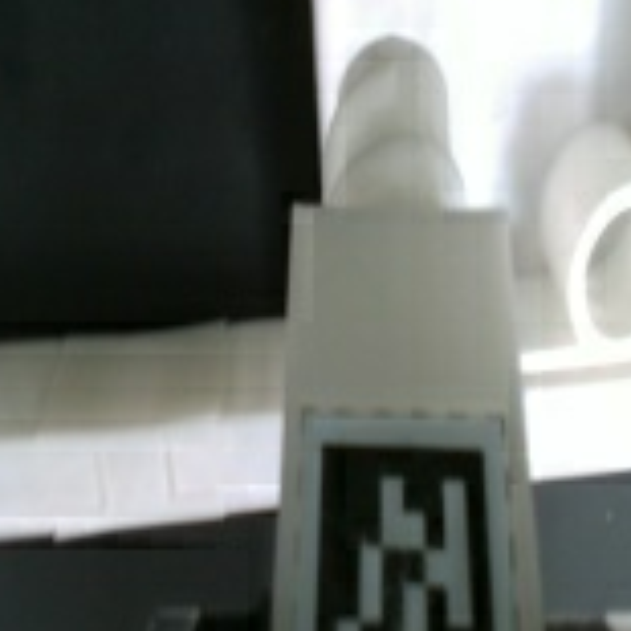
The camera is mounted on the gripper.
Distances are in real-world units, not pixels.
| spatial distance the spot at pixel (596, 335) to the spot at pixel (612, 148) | 3.1cm |
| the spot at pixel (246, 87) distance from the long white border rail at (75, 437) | 7.4cm |
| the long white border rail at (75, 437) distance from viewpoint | 18.7cm |
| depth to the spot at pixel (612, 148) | 18.1cm |
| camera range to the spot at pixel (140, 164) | 19.5cm |
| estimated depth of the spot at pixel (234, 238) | 20.3cm |
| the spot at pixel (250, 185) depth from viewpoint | 19.8cm |
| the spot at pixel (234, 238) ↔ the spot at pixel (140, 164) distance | 3.0cm |
